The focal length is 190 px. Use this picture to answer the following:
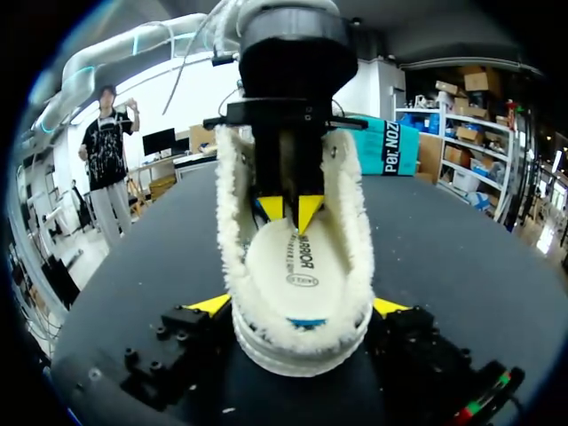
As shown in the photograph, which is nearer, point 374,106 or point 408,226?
point 408,226

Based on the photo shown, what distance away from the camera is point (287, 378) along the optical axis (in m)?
0.072

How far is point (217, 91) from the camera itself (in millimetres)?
2299

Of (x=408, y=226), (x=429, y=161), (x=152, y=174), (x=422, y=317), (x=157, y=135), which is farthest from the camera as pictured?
(x=152, y=174)

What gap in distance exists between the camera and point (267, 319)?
6.7 centimetres

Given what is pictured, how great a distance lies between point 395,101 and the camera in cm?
292.0

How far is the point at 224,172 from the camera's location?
10.5 centimetres

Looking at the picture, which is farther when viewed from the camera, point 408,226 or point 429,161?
point 429,161

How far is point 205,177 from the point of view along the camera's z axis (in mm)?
463

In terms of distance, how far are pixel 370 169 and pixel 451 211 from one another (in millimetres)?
230

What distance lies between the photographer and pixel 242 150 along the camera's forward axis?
12.8cm

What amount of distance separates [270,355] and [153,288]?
0.406ft

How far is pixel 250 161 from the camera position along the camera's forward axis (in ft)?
0.479

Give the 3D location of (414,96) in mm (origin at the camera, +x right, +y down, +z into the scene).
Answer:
(2498, -2754, 2593)

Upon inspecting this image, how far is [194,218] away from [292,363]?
234 millimetres

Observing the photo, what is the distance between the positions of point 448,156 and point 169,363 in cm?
309.4

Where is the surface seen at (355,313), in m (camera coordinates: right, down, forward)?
(0.024, 0.035, 0.068)

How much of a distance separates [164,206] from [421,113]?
374.0 cm

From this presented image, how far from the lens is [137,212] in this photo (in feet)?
6.343

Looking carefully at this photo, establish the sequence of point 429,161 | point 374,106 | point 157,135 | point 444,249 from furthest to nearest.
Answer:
point 374,106
point 157,135
point 429,161
point 444,249

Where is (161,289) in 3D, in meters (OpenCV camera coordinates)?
(-0.113, 0.053, 0.120)

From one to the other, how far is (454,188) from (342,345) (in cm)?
258.6

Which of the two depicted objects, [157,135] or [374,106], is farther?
[374,106]
